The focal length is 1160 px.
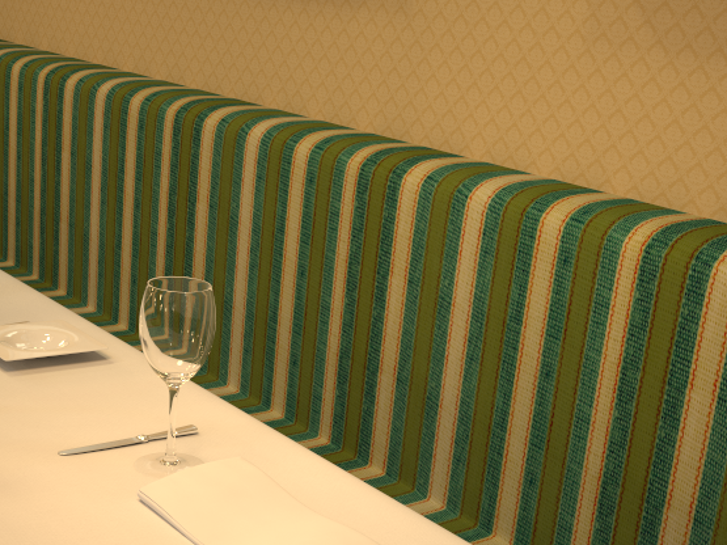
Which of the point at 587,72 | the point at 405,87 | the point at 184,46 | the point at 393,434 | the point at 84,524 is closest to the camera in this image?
the point at 84,524

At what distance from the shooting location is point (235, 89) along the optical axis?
3.15 metres

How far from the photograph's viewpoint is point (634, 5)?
2.12m

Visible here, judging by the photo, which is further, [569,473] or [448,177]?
[448,177]

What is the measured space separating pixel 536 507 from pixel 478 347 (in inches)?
12.8

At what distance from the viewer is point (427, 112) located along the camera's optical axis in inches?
101

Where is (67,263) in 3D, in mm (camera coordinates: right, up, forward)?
(-890, 22, 3590)

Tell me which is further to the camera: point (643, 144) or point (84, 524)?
point (643, 144)

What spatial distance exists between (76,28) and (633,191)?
7.47ft

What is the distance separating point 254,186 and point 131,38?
3.31ft

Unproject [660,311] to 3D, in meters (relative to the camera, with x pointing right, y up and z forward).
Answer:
(0.49, -0.06, 1.89)

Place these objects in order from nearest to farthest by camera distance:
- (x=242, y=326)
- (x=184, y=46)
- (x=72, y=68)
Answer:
(x=242, y=326) < (x=184, y=46) < (x=72, y=68)

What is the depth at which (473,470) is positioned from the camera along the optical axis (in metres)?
2.26

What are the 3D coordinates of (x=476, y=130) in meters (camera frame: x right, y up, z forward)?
(0.24, 0.30, 2.46)

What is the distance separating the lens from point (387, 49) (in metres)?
2.66

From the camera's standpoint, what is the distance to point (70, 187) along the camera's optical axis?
11.6 ft

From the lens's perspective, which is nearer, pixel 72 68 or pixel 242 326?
pixel 242 326

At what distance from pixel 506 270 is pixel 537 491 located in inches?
16.4

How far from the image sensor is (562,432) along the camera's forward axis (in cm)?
207

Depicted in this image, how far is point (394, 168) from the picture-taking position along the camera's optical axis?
2416mm

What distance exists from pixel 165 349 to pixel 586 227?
0.93 meters

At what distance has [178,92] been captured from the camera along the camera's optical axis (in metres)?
3.18

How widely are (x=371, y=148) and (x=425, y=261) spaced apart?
33cm
